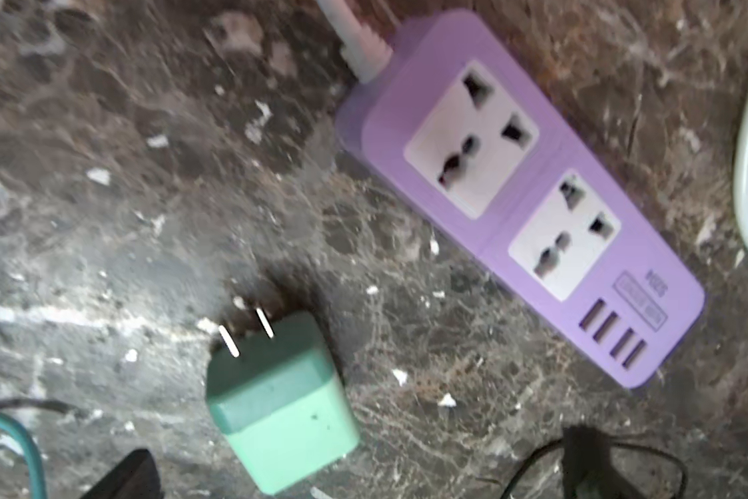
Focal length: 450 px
Prompt: Tell me how wide the green charger block is.
Options: 1.6 inches | 1.0 inches
Response: 1.6 inches

Prompt: Calculate the distance from the purple power strip located at 633,306 to the green charger block located at 274,392.
Options: 53.7 inches | 5.4 inches | 24.9 inches | 11.6 inches
Response: 5.4 inches

Prompt: Depth comparison between the green charger block and the purple power strip: which is farther?
Options: the green charger block | the purple power strip
Response: the purple power strip

